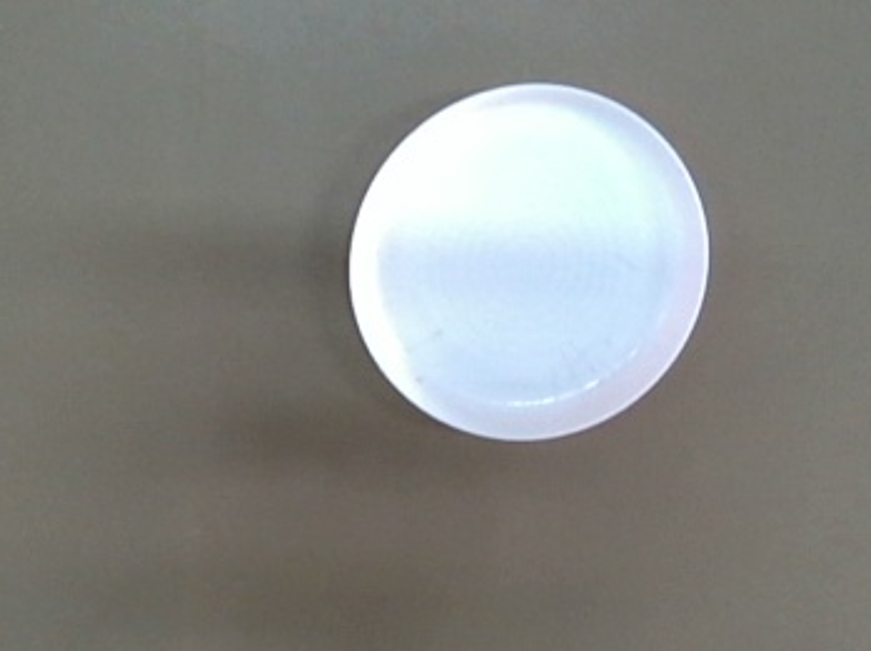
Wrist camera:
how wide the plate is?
18.5 cm.
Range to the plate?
50.7 cm.
